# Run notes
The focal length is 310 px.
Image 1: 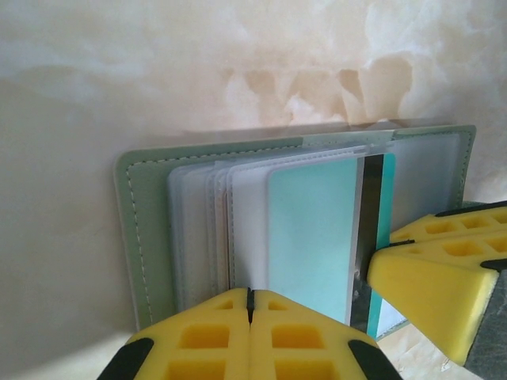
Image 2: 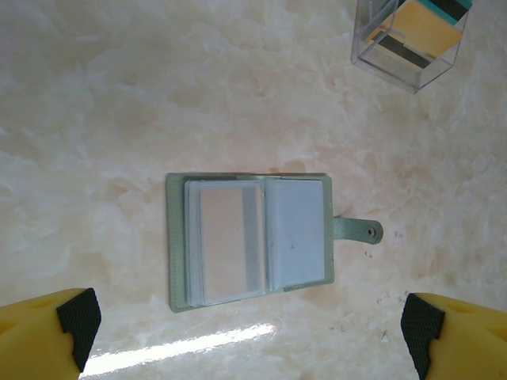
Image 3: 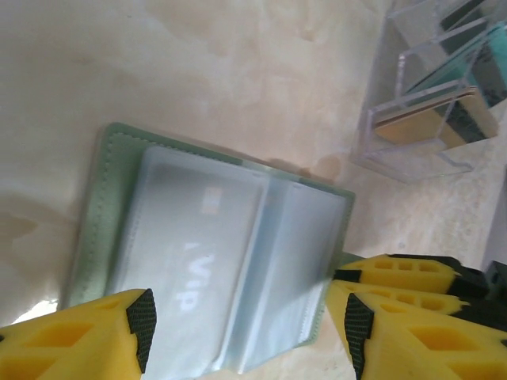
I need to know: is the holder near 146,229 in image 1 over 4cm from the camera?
Yes.
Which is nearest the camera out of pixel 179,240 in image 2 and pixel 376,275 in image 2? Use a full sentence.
Between pixel 376,275 in image 2 and pixel 179,240 in image 2, the nearer to the camera turns out to be pixel 179,240 in image 2.
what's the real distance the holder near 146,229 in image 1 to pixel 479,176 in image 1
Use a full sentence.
The distance of the holder near 146,229 in image 1 from pixel 479,176 in image 1 is about 18.3cm.
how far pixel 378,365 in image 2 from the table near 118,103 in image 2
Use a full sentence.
The real-world distance between pixel 378,365 in image 2 and the table near 118,103 in image 2 is approximately 36.2cm.
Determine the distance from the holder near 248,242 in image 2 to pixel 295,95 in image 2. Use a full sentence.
The 3D distance between the holder near 248,242 in image 2 and pixel 295,95 in image 2 comes to 14.4cm.
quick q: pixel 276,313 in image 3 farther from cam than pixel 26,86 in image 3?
Yes.
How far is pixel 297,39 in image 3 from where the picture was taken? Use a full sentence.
The camera sees pixel 297,39 in image 3 at a depth of 14.8cm.
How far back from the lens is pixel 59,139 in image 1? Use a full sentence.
The image puts pixel 59,139 in image 1 at a depth of 7.1cm.
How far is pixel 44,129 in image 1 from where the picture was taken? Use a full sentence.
The camera is separated from pixel 44,129 in image 1 by 6.9cm.
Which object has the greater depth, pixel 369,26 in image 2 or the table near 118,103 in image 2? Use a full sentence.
Of pixel 369,26 in image 2 and the table near 118,103 in image 2, the more remote from the camera is pixel 369,26 in image 2.
